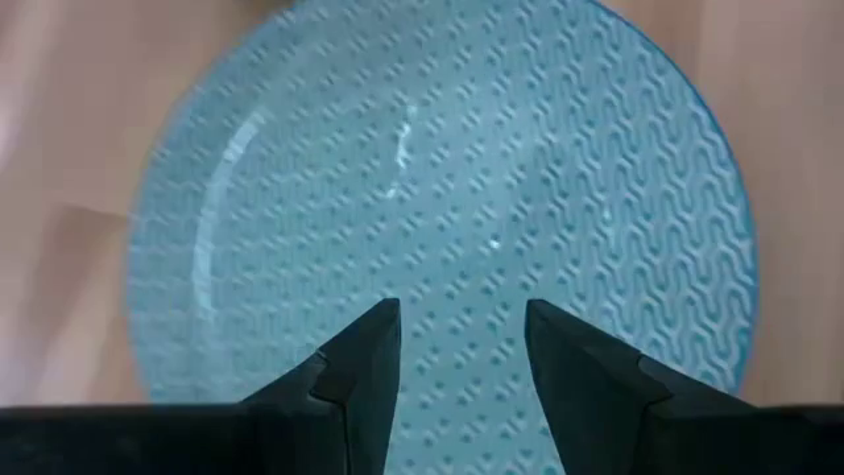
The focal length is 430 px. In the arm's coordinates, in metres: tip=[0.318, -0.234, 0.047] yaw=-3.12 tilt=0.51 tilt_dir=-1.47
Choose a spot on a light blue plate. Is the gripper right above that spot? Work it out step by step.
Light blue plate: pixel (435, 198)
Spot straight below the gripper: (460, 314)
Gap right in the picture ≈ -0.008 m
Gap up in the picture ≈ 0.043 m
Picture right, in the arm's axes = (cos(yaw), sin(yaw)) = (cos(-3.12), sin(-3.12)) = (-1.000, -0.022)
Picture up, in the arm's axes = (-sin(yaw), cos(yaw)) = (0.022, -1.000)
Move = gap right * picture right + gap up * picture up = -0.008 * (-1.000, -0.022) + 0.043 * (0.022, -1.000) = (0.009, -0.043) m
New position = tip + move = (0.318, -0.234) + (0.009, -0.043) = (0.327, -0.277) m
Distance to move = sqrt(0.009^2 + (-0.043)^2) = 0.044 m
Lined up (within 0.02 m)? 0.044 >= 0.02, so no
